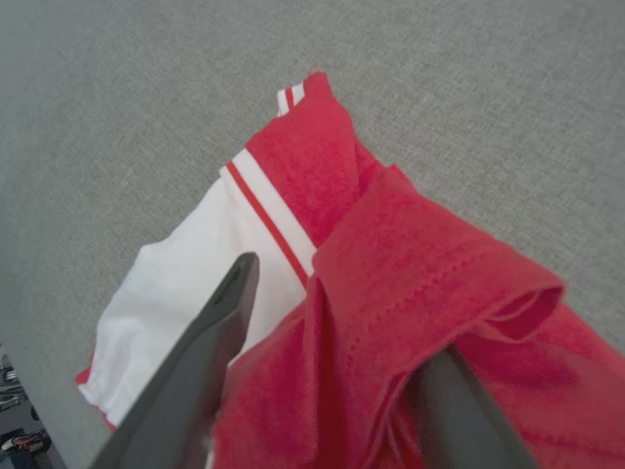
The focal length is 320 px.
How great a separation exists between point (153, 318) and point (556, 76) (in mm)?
213

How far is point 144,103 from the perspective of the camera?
20.4 centimetres

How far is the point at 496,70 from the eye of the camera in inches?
5.90

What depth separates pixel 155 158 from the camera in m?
0.189

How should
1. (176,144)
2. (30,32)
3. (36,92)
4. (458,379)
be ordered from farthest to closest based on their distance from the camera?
(30,32), (36,92), (176,144), (458,379)

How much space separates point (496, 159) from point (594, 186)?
1.48 inches

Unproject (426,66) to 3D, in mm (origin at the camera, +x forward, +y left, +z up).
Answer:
(158, -57, 83)

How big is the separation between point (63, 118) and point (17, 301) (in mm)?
135

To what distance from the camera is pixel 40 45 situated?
0.863ft

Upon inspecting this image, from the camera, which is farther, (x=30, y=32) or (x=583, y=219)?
(x=30, y=32)

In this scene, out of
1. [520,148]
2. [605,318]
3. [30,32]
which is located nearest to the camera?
[605,318]

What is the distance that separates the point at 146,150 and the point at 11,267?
0.460 ft

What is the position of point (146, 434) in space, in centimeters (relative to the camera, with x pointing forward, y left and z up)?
(5.5, 3.0, -3.6)

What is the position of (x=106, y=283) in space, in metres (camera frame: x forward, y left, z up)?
(0.182, 0.121, -0.029)

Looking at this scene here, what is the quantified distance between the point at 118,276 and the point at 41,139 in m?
0.145

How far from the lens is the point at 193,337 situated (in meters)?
0.074

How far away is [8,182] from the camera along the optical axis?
0.235m

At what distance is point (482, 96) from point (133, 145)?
0.651ft

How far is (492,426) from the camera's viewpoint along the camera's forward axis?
59 millimetres

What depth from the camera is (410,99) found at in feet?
0.510

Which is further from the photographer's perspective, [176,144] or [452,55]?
[176,144]

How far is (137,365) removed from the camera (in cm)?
14.1
